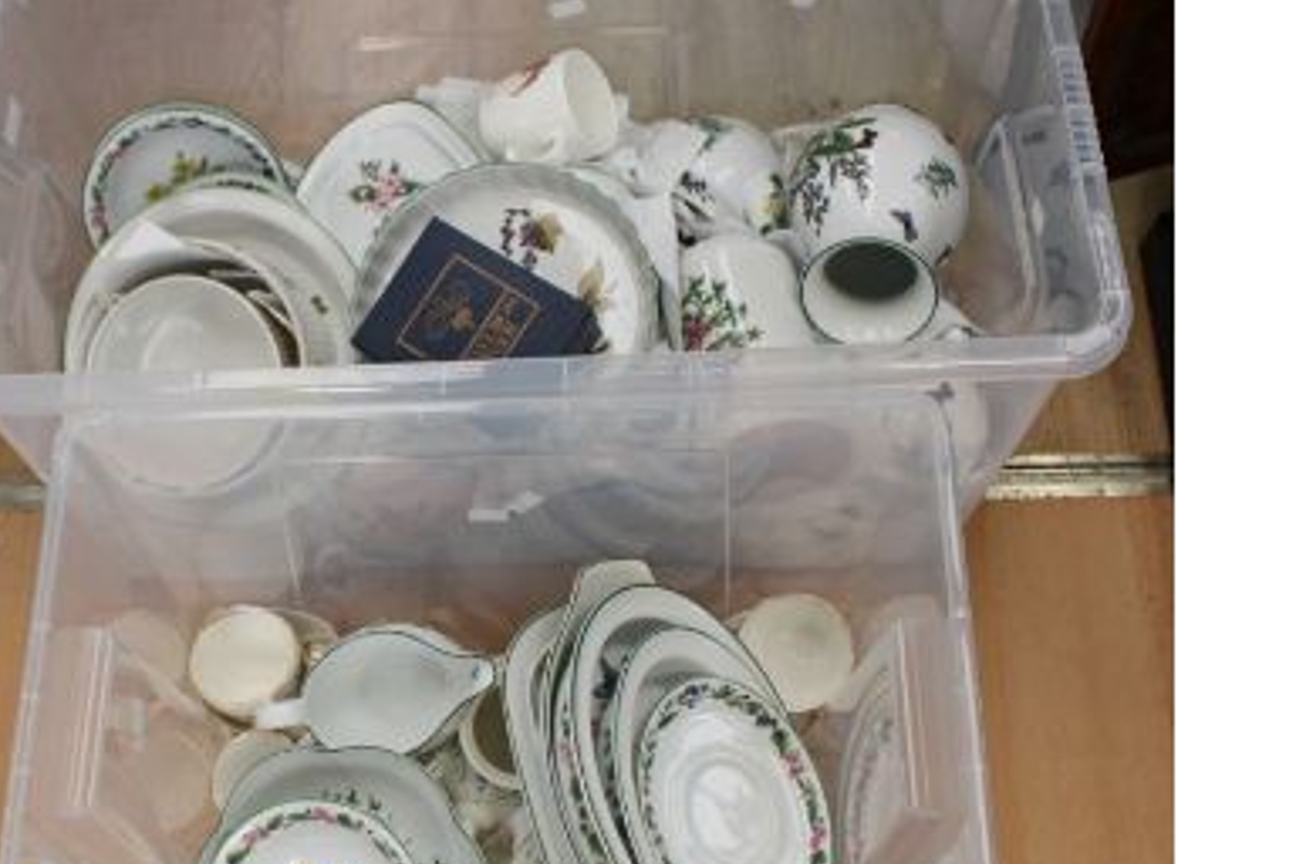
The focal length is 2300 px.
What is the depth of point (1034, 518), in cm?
159.3
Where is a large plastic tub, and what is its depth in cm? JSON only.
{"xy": [480, 21], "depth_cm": 161.9}
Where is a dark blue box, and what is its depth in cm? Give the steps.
Location: (470, 308)
Opposite edges: (376, 302), (595, 322)
Size in the image = √((595 - 376)² + (322 - 302)²) = 220 px
True size ≈ 13.9 cm
Depth = focal length × true size / size in the image = 2300 × 13.9 / 220 = 145.3 cm
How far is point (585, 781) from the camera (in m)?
1.302
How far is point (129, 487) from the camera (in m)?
1.456
